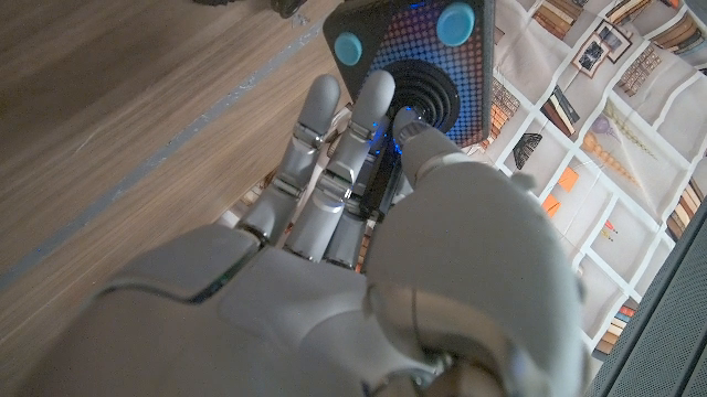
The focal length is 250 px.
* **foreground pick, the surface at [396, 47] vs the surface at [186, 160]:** the surface at [396, 47]
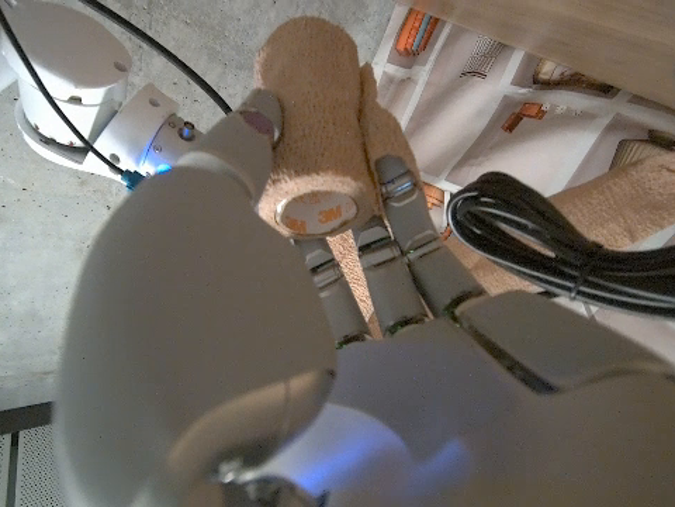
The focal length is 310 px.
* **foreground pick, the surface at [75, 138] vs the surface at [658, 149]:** the surface at [75, 138]
